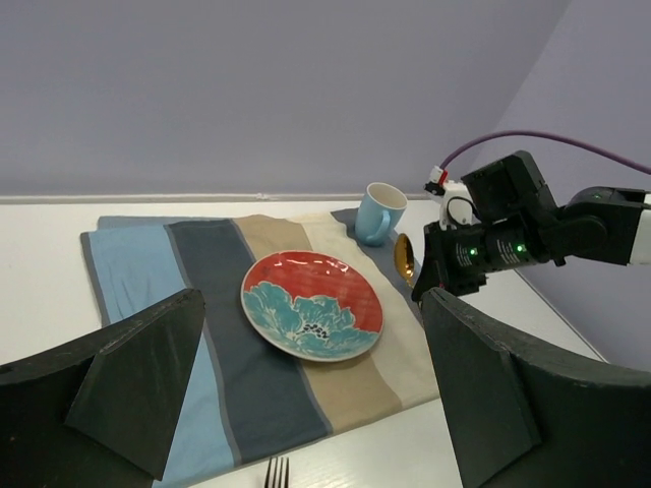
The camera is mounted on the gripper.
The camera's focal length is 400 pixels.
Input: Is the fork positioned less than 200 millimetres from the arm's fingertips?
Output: no
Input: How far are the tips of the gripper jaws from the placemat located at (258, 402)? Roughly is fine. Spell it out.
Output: three hundred sixty-seven millimetres
